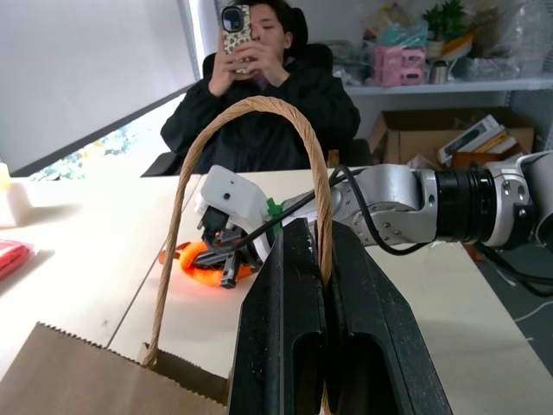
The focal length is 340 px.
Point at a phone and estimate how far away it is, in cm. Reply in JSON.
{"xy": [235, 16], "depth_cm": 84.7}
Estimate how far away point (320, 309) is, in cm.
6.2
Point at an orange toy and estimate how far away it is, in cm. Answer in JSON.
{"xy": [187, 251], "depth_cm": 37.9}
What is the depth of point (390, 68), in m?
1.37
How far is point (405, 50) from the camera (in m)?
1.34
